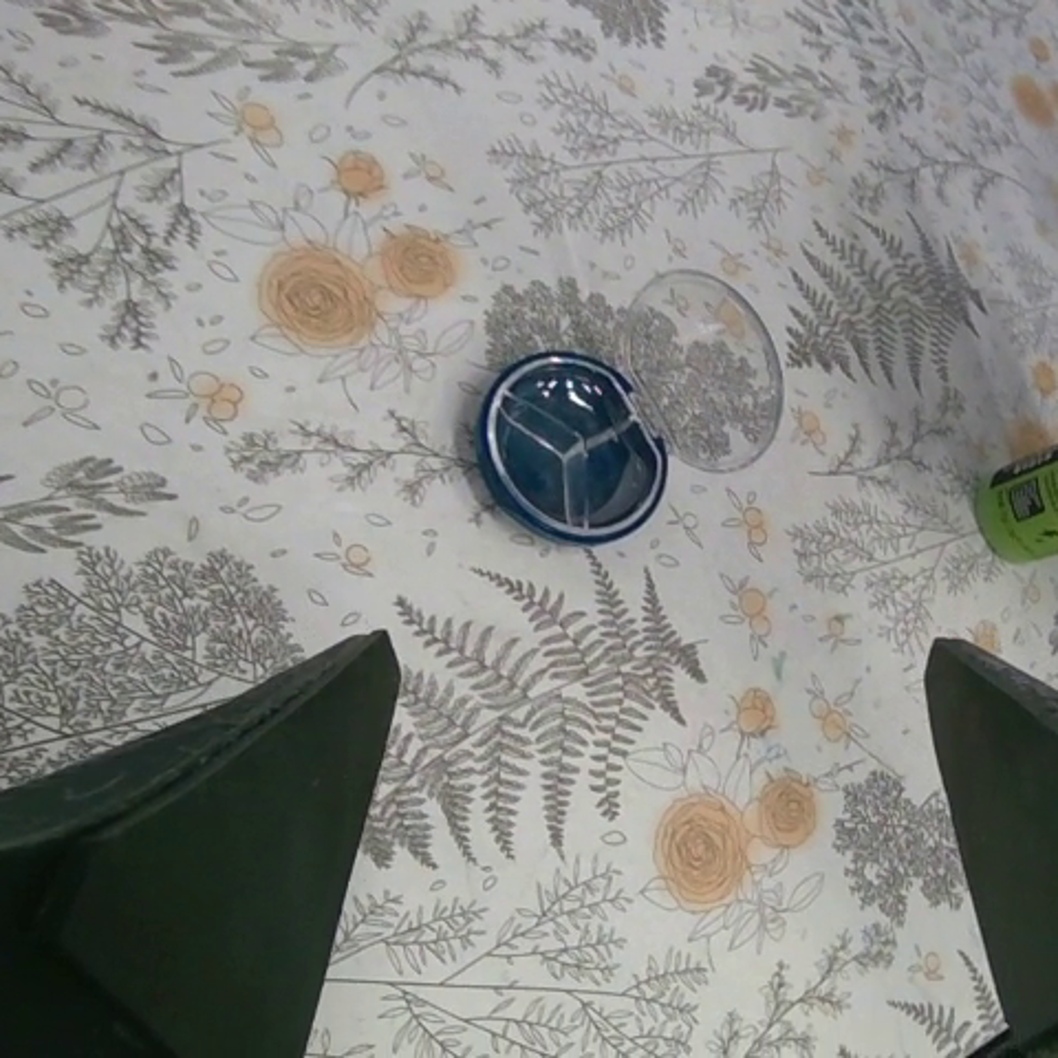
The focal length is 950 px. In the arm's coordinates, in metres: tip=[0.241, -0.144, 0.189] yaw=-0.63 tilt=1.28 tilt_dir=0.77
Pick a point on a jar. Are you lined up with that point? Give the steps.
Jar: pixel (569, 448)
Spot straight below the gripper: (380, 776)
Error right in the picture ~ 0.054 m
Error up in the picture ~ 0.121 m
Picture right, in the arm's axes = (cos(yaw), sin(yaw)) = (cos(-0.63), sin(-0.63)) = (0.808, -0.589)
Picture up, in the arm's axes = (-sin(yaw), cos(yaw)) = (0.589, 0.808)
Move = error right * picture right + error up * picture up = 0.054 * (0.808, -0.589) + 0.121 * (0.589, 0.808) = (0.115, 0.066) m
Goal = tip + move = (0.241, -0.144) + (0.115, 0.066) = (0.356, -0.078) m
Length of the move = sqrt(0.115**2 + 0.066**2) = 0.133 m
Lined up (within 0.02 m)? 0.133 >= 0.02, so no
